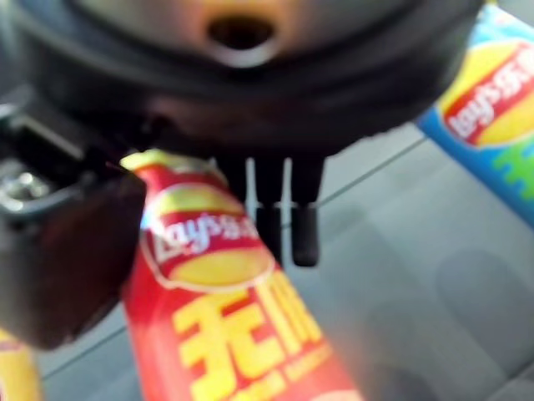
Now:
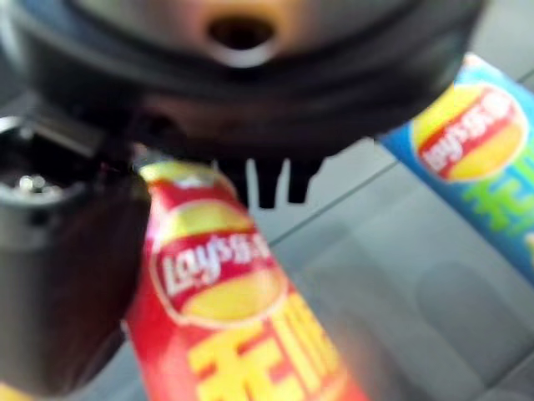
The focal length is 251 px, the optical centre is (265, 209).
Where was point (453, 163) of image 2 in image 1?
[483, 127]
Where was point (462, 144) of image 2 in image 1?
[494, 105]
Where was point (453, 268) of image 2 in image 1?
[476, 254]
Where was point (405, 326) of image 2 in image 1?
[422, 312]
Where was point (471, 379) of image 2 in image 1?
[492, 369]
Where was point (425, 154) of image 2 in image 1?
[451, 120]
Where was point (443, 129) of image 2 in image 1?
[472, 90]
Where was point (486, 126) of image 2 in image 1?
[521, 84]
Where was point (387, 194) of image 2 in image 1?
[406, 177]
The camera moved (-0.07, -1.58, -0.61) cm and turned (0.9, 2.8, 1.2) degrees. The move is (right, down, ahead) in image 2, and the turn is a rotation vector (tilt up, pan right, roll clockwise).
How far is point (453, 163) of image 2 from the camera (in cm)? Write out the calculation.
Match in image 1: (483, 127)
Lens distortion: small
Without the rotation = (483, 127) rotated by (-0.9, -2.8, -1.2) degrees = (460, 130)
Disparity in y = 130 - 163 = -33 px
Pixels from centre = 130 - 209 = -79 px
Depth = (focal length × move down - pixels from centre × move ahead) / disparity = (251 × (-1.58) - (-79) × (-0.61)) / (-33) = (-396.58 - 48.19) / (-33) = -444.77 / (-33) = 13.5 cm
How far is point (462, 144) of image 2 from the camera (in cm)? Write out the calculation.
Match in image 1: (494, 105)
Lens distortion: small
Without the rotation = (494, 105) rotated by (-0.9, -2.8, -1.2) degrees = (469, 109)
Disparity in y = 109 - 144 = -35 px
Pixels from centre = 109 - 209 = -100 px
Depth = (focal length × move down - pixels from centre × move ahead) / disparity = (251 × (-1.58) - (-100) × (-0.61)) / (-35) = (-396.58 - 61) / (-35) = -457.58 / (-35) = 13.1 cm
